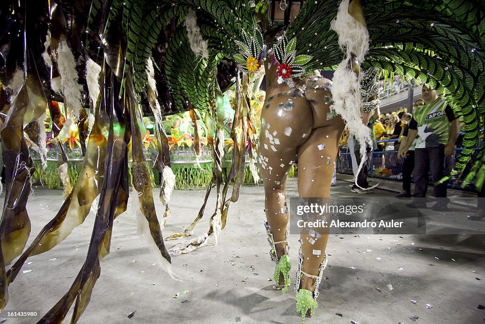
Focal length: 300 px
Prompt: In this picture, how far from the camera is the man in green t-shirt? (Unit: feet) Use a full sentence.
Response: The camera is separated from the man in green t-shirt by 13.6 feet.

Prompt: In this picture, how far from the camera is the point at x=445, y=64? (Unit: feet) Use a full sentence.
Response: The camera is separated from the point at x=445, y=64 by 5.0 feet.

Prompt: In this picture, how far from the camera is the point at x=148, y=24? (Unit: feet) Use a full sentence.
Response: The camera is separated from the point at x=148, y=24 by 4.6 feet.

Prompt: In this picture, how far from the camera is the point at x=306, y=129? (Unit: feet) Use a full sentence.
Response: The camera is separated from the point at x=306, y=129 by 5.7 feet.

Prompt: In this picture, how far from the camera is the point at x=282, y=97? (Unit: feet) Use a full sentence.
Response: The camera is separated from the point at x=282, y=97 by 5.9 feet.

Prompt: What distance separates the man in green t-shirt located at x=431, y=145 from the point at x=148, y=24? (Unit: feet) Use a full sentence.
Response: Measured in 3D, the distance from the man in green t-shirt located at x=431, y=145 to the point at x=148, y=24 is 13.7 feet.

